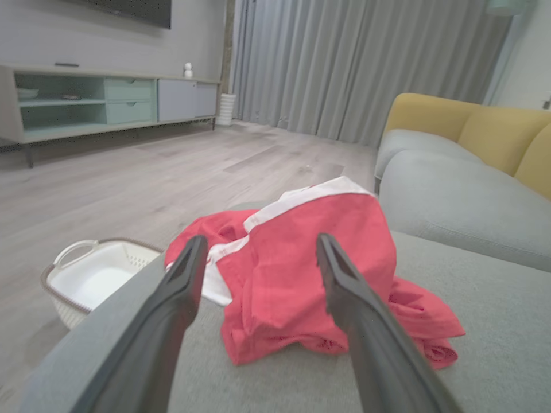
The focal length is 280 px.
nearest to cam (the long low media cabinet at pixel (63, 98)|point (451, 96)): the long low media cabinet at pixel (63, 98)
